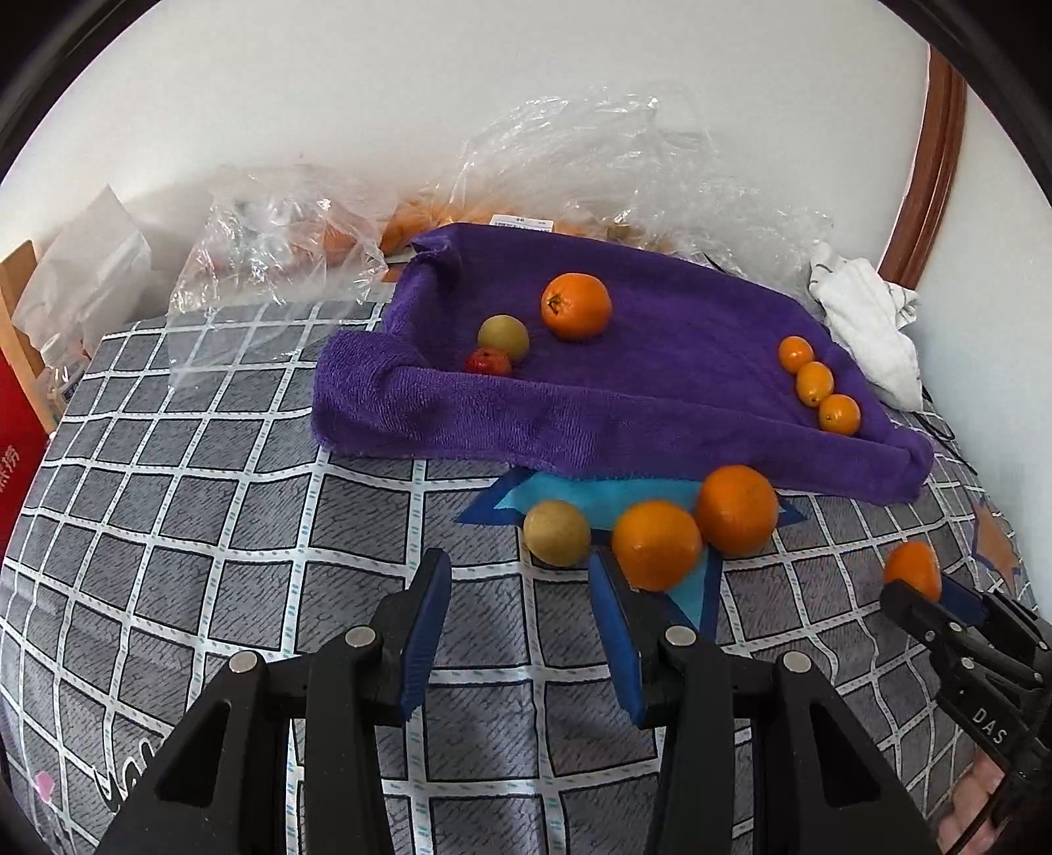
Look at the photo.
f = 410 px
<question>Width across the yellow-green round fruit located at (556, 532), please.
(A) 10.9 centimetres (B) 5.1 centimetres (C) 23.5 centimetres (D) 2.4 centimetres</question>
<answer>D</answer>
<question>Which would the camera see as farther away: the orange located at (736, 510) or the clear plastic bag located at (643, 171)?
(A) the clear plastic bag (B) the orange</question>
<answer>A</answer>
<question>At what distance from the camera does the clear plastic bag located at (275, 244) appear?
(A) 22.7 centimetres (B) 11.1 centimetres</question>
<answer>A</answer>
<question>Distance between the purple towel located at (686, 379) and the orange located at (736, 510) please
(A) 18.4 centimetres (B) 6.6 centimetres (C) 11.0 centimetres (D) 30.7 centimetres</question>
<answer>C</answer>
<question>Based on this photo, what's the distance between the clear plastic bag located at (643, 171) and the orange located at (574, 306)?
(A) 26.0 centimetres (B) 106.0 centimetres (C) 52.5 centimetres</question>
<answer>A</answer>
